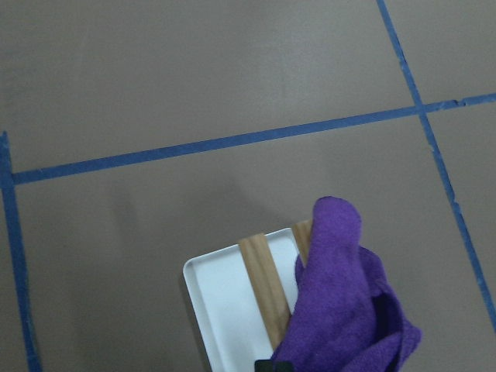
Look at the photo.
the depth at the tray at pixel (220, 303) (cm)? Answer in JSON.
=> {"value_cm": 30}
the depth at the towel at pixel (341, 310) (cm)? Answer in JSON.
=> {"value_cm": 20}
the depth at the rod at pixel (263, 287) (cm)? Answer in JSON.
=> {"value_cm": 22}
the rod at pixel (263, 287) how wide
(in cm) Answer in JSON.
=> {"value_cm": 2}
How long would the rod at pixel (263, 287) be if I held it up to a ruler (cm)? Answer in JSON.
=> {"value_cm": 6}
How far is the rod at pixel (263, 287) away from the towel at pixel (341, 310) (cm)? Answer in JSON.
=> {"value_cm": 5}
